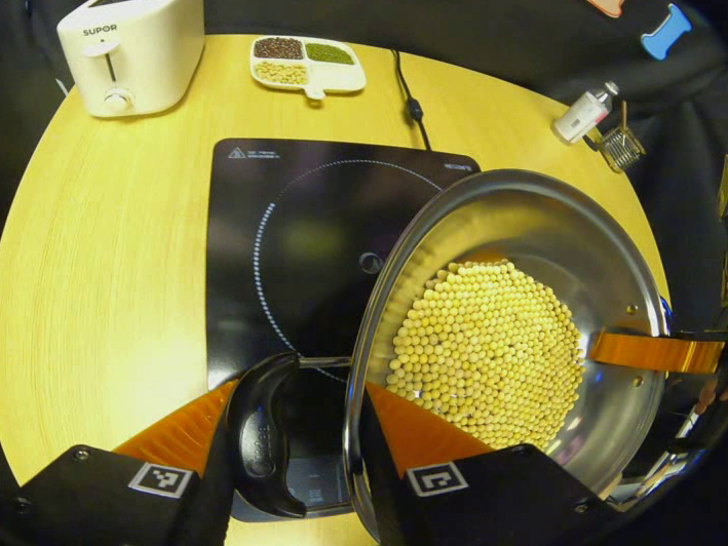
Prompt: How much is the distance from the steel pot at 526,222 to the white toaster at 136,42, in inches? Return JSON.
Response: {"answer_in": 13.8}

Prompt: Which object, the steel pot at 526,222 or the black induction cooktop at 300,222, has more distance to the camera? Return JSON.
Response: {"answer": "black induction cooktop"}

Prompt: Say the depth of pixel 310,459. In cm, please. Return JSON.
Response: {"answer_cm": 19.4}

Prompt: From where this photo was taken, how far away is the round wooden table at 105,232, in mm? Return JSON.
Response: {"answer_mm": 219}

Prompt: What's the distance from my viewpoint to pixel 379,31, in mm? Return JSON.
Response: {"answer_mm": 394}

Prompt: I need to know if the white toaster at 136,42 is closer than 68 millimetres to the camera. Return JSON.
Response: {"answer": false}

